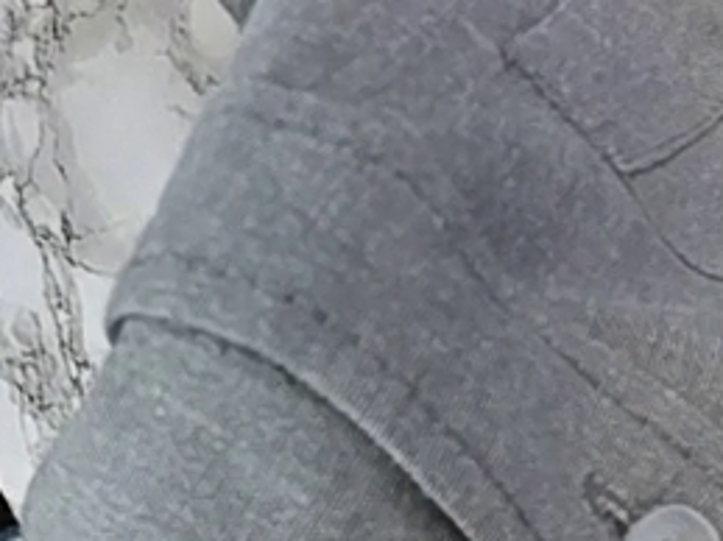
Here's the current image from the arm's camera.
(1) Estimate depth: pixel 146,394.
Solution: around 8.3cm
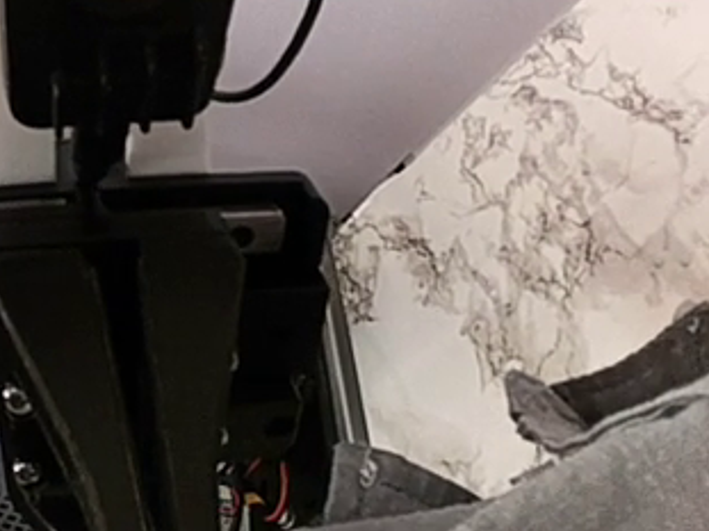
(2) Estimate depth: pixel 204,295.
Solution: around 14.1cm
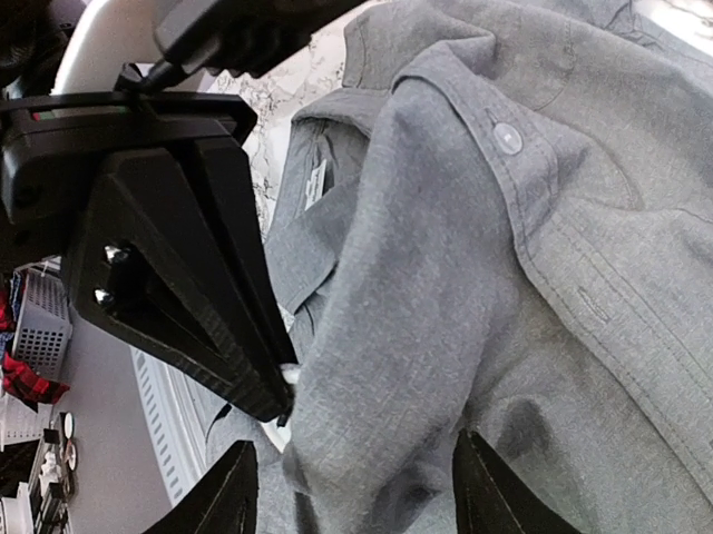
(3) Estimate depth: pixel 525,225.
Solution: around 13.0cm
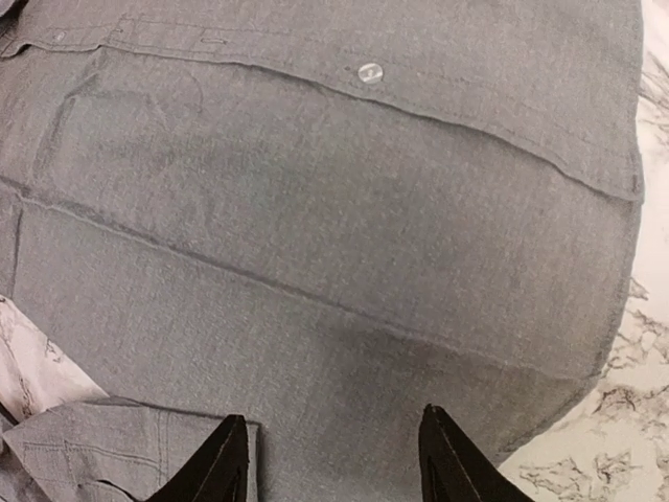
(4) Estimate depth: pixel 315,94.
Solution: around 15.8cm
